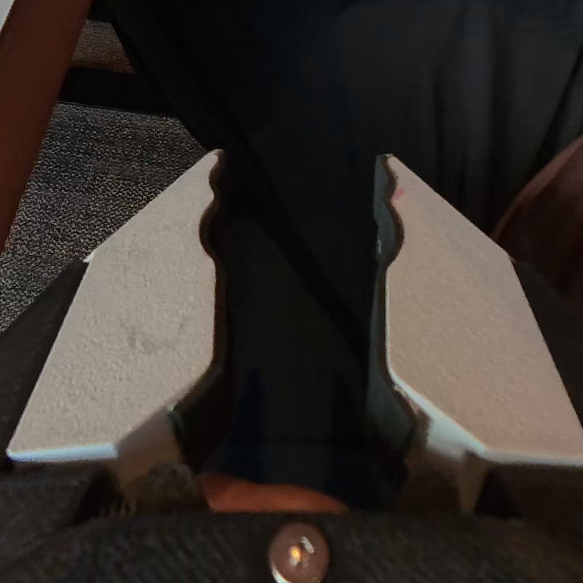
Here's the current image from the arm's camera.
From this vantage point, how far off is pixel (x=390, y=247)? Use mm. Leave out the unit.
105
From this vantage point, how far off is pixel (x=333, y=179)? Use mm. Leave out the unit.
219
From this vantage point, how far off is pixel (x=92, y=45)? Use mm. Leave out the unit.
866
